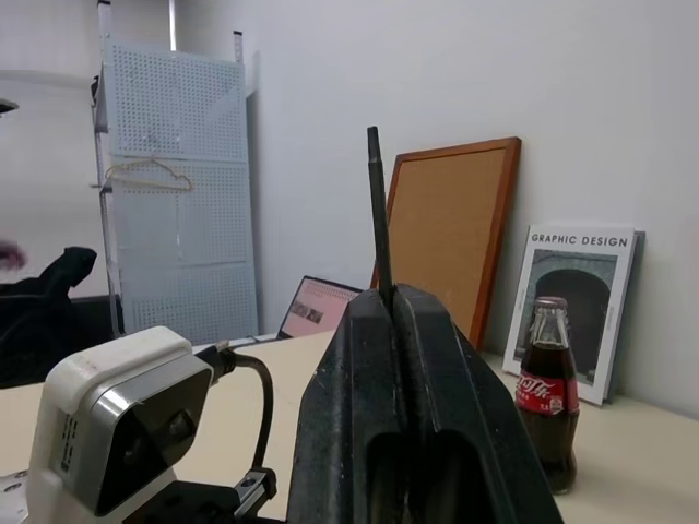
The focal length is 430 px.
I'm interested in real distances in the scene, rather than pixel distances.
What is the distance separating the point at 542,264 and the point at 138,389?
25.34 inches

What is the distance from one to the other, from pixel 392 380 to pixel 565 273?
0.644 m

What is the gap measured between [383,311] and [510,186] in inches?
27.30

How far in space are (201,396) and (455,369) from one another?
0.394ft

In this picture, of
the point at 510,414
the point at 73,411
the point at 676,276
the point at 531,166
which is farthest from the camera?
the point at 531,166

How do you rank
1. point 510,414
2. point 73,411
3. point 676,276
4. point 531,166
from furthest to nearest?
point 531,166 → point 676,276 → point 73,411 → point 510,414

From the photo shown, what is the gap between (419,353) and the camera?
0.068 metres

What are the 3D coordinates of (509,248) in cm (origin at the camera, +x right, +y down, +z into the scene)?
(28.6, -2.4, 73.9)

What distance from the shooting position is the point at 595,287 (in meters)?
0.589

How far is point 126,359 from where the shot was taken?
0.440 ft

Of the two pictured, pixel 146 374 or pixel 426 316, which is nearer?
pixel 426 316

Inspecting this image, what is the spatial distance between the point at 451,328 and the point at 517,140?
2.364 ft

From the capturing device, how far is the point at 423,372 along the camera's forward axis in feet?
0.212

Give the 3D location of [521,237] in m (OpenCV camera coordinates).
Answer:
(0.299, -0.042, 0.721)

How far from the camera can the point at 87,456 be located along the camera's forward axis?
124 millimetres

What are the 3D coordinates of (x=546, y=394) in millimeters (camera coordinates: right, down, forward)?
(179, 117, 377)

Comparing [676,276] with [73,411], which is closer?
[73,411]

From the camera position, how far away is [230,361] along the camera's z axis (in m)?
0.192

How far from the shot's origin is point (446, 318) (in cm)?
7.6

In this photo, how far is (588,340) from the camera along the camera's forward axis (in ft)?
1.915

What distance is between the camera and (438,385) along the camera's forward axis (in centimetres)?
6.2

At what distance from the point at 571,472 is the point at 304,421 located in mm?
432

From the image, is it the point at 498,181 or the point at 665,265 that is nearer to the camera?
the point at 665,265
